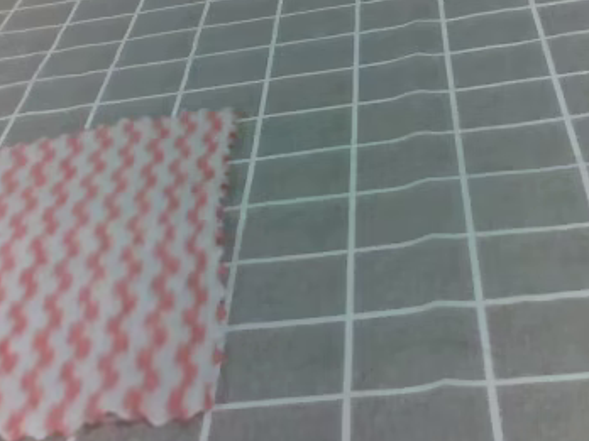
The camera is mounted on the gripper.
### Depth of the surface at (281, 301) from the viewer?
Approximately 0.355 meters.

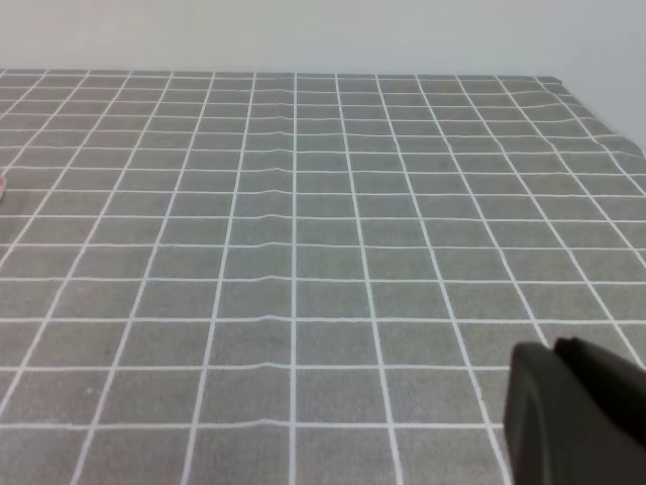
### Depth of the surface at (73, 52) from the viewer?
Approximately 0.647 meters.

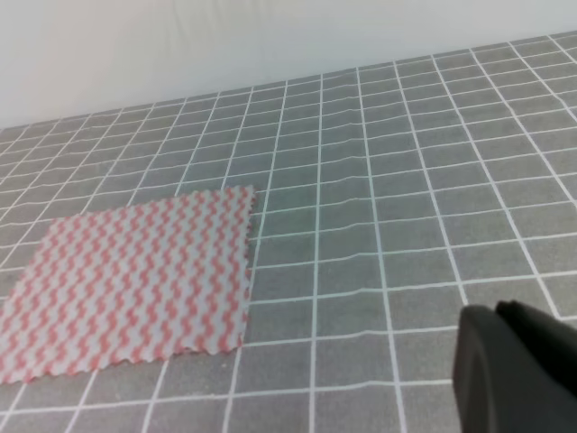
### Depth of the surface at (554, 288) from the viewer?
Approximately 0.309 meters.

